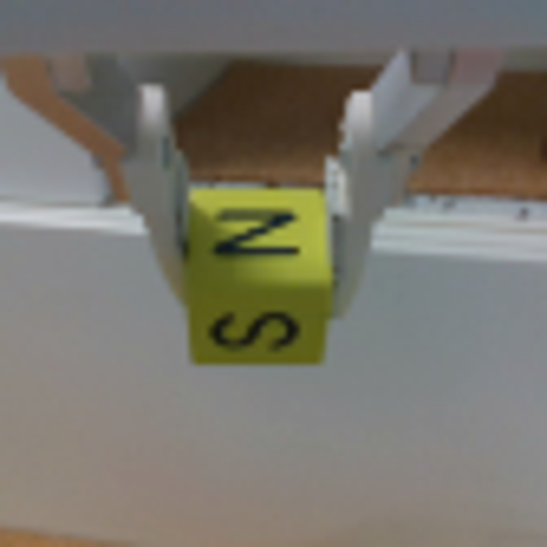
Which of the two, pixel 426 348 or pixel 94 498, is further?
pixel 94 498

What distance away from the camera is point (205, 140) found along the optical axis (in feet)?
1.401

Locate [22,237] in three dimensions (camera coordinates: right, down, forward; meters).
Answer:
(-0.134, -0.019, 0.359)

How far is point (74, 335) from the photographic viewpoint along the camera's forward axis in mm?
382

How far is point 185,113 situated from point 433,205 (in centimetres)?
20.1

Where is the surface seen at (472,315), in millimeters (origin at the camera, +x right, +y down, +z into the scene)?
(96, 21, 342)

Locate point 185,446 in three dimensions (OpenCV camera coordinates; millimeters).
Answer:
(-57, 103, 413)

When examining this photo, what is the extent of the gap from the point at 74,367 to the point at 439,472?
0.217 metres

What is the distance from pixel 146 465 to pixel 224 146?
7.98 inches

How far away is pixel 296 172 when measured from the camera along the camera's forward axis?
376 millimetres

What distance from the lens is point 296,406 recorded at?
0.386m

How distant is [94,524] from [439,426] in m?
0.241

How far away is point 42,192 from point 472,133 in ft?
0.856

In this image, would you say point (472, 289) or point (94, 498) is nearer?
point (472, 289)

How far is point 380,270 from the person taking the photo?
33.9 centimetres

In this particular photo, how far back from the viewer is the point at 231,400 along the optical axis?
1.281ft

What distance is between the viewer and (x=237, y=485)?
1.389 feet

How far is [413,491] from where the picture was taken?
0.405 meters

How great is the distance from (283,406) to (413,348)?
0.272ft

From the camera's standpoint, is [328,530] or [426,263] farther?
[328,530]

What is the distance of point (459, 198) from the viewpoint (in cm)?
35.6
